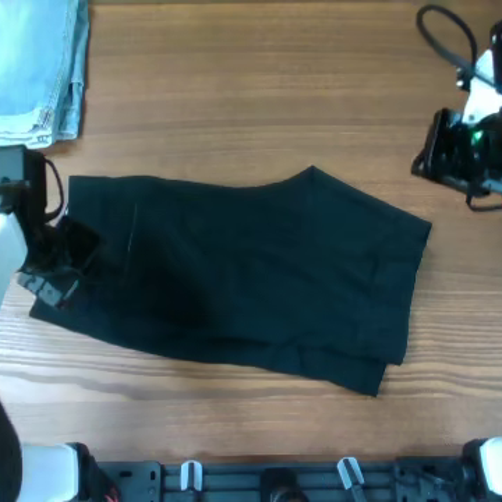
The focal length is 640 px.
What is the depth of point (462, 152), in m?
0.627
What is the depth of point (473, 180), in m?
0.642
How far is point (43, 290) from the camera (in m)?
0.764
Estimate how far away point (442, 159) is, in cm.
63.4
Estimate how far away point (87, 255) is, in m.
0.763
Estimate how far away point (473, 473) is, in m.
0.700
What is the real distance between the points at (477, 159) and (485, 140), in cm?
2.1
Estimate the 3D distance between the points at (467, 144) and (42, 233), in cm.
43.1
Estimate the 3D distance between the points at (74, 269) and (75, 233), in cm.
4.8
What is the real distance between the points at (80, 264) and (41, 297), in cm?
6.1
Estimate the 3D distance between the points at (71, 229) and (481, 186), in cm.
47.5
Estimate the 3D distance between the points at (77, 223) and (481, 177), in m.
0.468
